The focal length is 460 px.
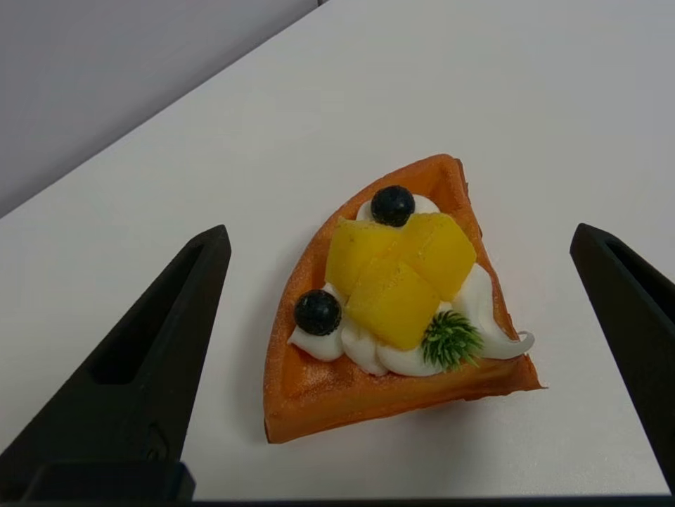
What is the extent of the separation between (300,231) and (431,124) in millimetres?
85

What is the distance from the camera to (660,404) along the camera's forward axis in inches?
3.11

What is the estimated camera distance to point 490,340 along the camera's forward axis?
125 millimetres

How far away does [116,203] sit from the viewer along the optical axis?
209 mm

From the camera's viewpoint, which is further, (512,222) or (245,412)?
(512,222)

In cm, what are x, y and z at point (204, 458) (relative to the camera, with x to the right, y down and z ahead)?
(-4.5, 7.0, 15.8)

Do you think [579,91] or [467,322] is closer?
[467,322]

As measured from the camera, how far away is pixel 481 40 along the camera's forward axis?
24.7cm

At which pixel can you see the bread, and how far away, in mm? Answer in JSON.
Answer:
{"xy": [388, 310], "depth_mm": 120}

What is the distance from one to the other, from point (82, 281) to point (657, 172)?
257 mm

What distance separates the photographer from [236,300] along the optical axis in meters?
0.184

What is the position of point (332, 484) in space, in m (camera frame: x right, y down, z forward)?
(-0.002, 0.077, 0.150)

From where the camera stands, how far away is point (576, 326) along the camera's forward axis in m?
0.169

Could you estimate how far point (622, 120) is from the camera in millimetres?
215

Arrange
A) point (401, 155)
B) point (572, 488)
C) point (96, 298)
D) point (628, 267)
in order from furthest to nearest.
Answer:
1. point (401, 155)
2. point (96, 298)
3. point (572, 488)
4. point (628, 267)

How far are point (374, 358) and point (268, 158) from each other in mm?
123

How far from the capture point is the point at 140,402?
0.072 metres

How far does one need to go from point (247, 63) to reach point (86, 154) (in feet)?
0.303
